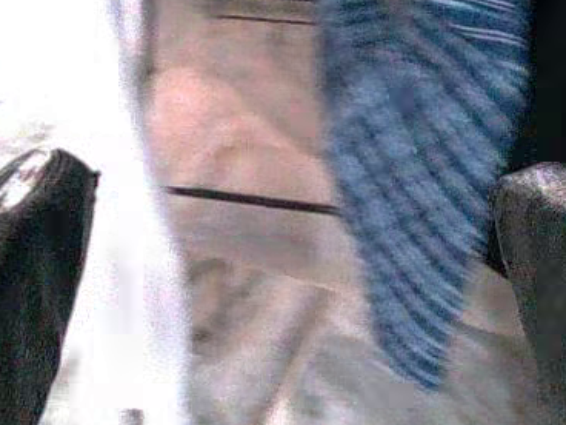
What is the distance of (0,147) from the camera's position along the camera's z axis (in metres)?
1.21

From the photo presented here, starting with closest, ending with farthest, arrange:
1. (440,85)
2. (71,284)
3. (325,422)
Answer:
1. (71,284)
2. (440,85)
3. (325,422)

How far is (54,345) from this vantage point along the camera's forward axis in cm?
8.4

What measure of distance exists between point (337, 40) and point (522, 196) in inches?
17.09

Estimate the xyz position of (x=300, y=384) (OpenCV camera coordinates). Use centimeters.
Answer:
(2.4, 24.3, 92.5)

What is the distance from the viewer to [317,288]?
1035mm

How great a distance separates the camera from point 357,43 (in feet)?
1.58

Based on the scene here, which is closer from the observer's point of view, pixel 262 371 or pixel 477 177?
pixel 477 177

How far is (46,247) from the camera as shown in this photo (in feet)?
0.25

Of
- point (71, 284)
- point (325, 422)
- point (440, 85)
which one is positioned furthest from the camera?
point (325, 422)

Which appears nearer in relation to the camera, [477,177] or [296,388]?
[477,177]

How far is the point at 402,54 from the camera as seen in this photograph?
15.02 inches

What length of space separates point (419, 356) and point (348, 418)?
45.9cm

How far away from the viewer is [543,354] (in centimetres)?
9.3

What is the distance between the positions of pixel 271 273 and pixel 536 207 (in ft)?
3.16

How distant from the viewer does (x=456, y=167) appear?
0.38 meters

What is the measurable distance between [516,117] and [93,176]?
307 mm

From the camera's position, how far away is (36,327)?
2.99 inches

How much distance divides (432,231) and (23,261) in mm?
364

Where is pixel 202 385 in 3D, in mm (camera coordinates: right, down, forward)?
(-115, 243, 908)

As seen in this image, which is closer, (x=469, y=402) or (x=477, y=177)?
(x=477, y=177)

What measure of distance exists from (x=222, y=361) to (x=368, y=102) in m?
0.62

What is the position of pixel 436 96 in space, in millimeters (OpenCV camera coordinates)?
(89, -68, 369)
